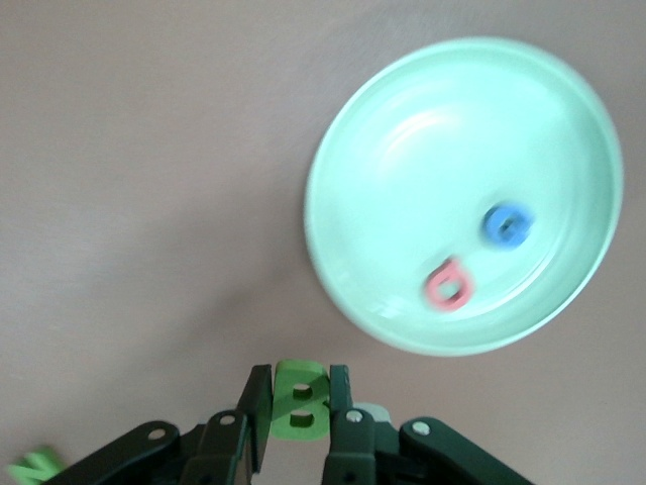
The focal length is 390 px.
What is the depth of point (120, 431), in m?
0.305
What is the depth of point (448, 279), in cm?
27.3
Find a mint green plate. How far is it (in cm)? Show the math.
Location: (474, 125)
Opposite edges: (346, 314), (581, 78)
Size in the image = sqrt((581 - 346)^2 + (314 - 78)^2) = 333 px
Actual size ≈ 20.3 cm
Depth = focal length * actual size / size in the image = 390 * 20.3 / 333 = 23.8 cm
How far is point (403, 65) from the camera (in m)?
0.229
